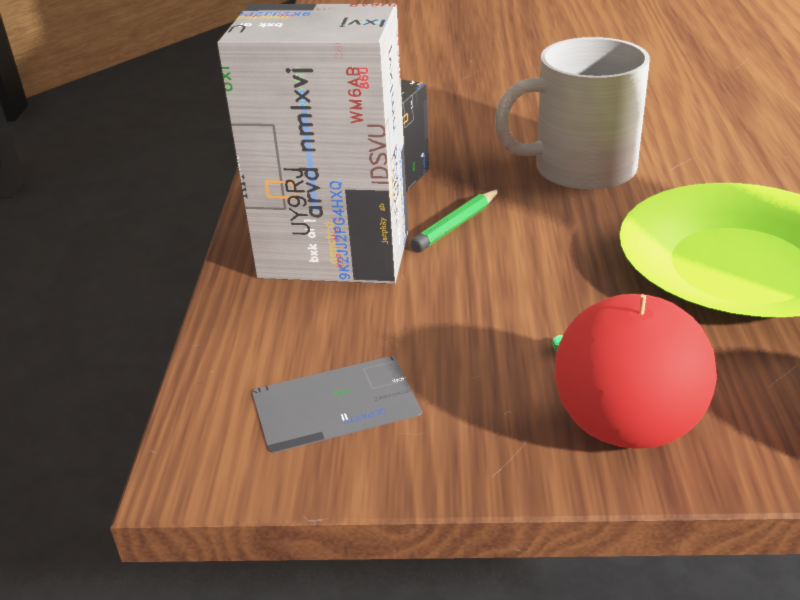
Input: How far is the pencil near (451, 221) from me, looking through this camera (millimeters)?
Output: Somewhere near 656 mm.
Input: Work out how far point (396, 37) is from the camera's viewpoint. I need it in millimeters.
Output: Point (396, 37) sits about 573 mm away.
Input: Need the closer of the mug near (584, 112) and the box near (319, 139) to the camera.
Output: Going with the box.
Input: What's the camera's distance to point (336, 383) (millimeters)?
Output: Roughly 533 mm.
Input: Distance from point (235, 443) to the box near (319, 139) (millimeters)?
Output: About 187 mm, straight-line.
Input: I'd like the distance from the camera to the plate near (720, 246). I need it in millimeters.
Output: Roughly 623 mm.
Input: What's the as-the-crow-flies distance from the pencil near (451, 221) to the plate near (720, 246) (millimeters)?
Output: Somewhere around 183 mm.
